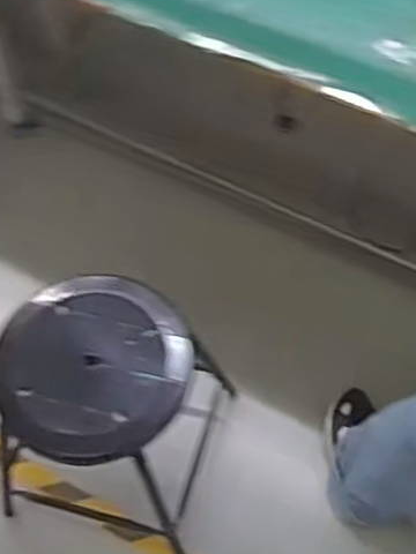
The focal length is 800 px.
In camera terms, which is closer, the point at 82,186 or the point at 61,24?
the point at 61,24

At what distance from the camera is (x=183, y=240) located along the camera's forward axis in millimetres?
2567

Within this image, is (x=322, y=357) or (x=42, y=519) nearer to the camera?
(x=42, y=519)

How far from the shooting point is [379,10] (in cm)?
121.7

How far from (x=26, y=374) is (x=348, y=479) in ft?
2.055

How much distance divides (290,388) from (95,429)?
163.4cm

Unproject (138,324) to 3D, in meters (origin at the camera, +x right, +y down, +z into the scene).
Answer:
(-0.107, 0.074, 1.236)

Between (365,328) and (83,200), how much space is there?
38.60 inches

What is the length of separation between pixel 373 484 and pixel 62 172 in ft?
4.271

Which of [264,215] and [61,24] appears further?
[264,215]

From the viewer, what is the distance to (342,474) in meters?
1.475

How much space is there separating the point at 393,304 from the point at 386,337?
0.116m

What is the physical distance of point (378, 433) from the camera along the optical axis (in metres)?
1.369

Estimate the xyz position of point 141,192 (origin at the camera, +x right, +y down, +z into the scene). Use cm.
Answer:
(-19.8, -25.4, 242.9)

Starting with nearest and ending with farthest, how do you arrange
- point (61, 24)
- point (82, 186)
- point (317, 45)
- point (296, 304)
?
point (317, 45) → point (61, 24) → point (82, 186) → point (296, 304)

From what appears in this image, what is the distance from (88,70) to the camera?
213.1 cm

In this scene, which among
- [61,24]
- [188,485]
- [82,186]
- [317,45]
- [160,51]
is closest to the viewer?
[317,45]

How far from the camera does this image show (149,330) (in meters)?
1.232

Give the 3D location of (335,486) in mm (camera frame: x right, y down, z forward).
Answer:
(248, 407, 1536)

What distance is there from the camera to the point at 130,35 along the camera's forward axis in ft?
6.749

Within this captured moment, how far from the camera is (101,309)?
1264 mm

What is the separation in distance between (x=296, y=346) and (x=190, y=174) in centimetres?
70.5

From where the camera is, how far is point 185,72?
7.066 ft
